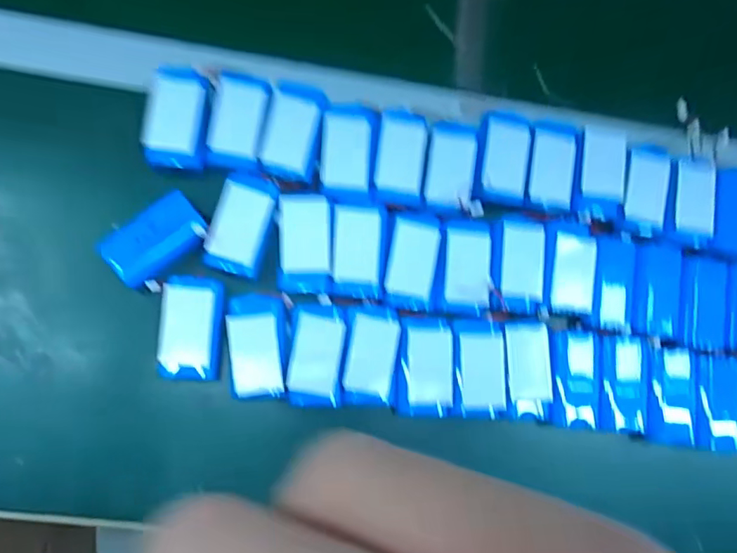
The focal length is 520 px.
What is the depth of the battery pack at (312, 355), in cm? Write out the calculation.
Edge pixels: (322, 305), (310, 406)
True size ≈ 6.9 cm
Size in pixels = √((322 − 310)² + (406 − 305)²) = 102 px
Depth = focal length × true size / size in pixels = 520 × 6.9 / 102 = 35.2 cm
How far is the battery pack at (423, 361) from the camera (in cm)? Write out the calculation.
Edge pixels: (428, 317), (425, 415)
True size ≈ 6.8 cm
Size in pixels = √((428 − 425)² + (415 − 317)²) = 98 px
Depth = focal length × true size / size in pixels = 520 × 6.8 / 98 = 36.1 cm
